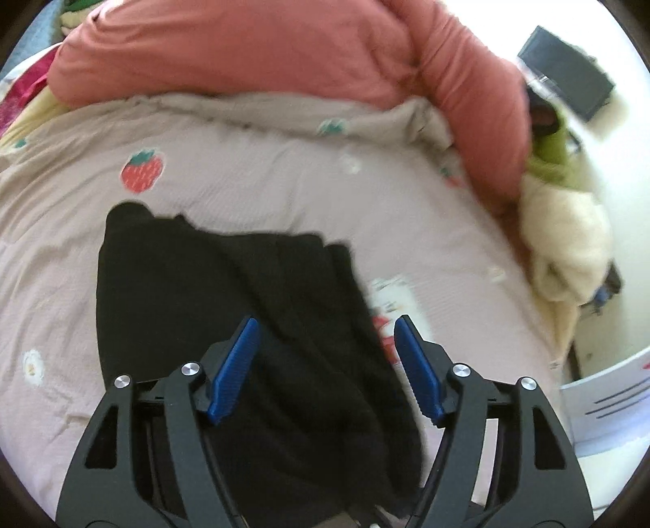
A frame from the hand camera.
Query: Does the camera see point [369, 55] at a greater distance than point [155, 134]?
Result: yes
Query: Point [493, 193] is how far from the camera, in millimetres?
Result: around 389 mm
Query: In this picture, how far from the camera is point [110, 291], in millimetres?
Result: around 122 mm
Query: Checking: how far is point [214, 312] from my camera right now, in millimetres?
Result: around 149 mm
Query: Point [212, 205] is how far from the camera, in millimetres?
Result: around 230 mm
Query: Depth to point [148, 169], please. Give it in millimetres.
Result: around 223 mm
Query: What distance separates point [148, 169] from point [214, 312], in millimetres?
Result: around 204 mm
